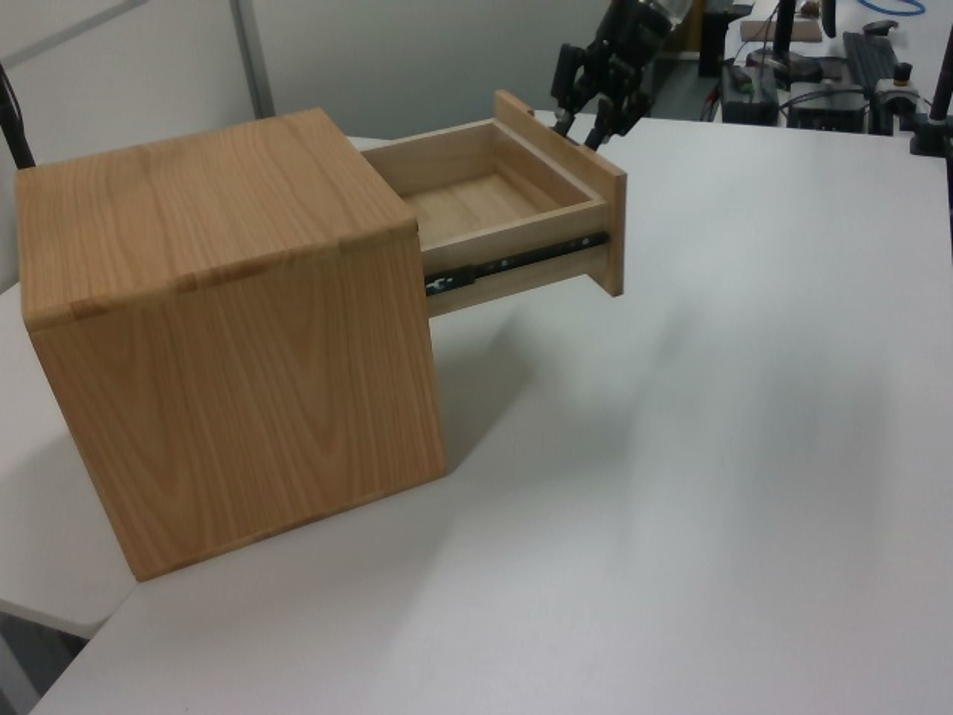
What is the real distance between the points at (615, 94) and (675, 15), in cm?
10.6
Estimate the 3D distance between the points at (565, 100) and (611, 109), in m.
0.067
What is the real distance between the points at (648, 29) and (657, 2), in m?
0.029
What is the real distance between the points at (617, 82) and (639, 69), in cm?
3.2
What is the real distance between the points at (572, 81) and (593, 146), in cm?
8.9
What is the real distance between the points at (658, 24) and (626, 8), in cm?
4.1
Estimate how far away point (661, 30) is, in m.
1.021
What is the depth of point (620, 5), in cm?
102.7
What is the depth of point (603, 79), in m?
1.038
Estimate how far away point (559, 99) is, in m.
1.041
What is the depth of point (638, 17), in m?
1.009
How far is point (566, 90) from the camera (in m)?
1.029
